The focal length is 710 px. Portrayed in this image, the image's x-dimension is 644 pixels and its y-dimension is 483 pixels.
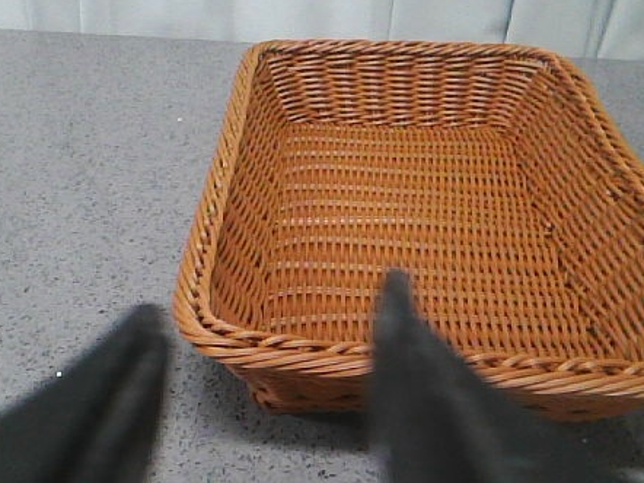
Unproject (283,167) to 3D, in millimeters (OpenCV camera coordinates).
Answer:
(-27, -53, 503)

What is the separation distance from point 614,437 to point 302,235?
19.7cm

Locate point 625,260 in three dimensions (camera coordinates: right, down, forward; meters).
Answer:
(0.157, 0.009, 0.383)

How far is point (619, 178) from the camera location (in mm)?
413

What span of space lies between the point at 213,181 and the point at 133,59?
0.354 m

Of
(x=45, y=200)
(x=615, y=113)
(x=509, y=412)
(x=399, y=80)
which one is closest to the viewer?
(x=509, y=412)

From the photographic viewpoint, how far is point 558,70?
52.1 centimetres

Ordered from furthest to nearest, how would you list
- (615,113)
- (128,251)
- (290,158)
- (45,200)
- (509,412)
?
(615,113)
(290,158)
(45,200)
(128,251)
(509,412)

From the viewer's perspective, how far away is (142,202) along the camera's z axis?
0.477m

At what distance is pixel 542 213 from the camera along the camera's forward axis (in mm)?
464

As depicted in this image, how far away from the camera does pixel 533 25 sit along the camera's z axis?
0.703 metres

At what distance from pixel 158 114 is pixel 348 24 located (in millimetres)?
240

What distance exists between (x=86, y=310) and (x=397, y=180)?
22.6 centimetres

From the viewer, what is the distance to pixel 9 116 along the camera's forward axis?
56.8cm

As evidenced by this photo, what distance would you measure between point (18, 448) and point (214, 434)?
10.35 inches

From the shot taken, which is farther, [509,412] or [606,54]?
[606,54]

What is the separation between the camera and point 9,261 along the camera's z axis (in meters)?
0.419

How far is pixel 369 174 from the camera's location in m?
0.503

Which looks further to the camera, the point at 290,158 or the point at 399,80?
the point at 399,80

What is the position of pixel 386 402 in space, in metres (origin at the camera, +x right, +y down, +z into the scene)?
(0.010, 0.024, 0.112)

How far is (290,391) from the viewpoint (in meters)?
0.316

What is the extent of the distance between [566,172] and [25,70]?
18.80 inches

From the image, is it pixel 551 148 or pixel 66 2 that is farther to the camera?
pixel 66 2
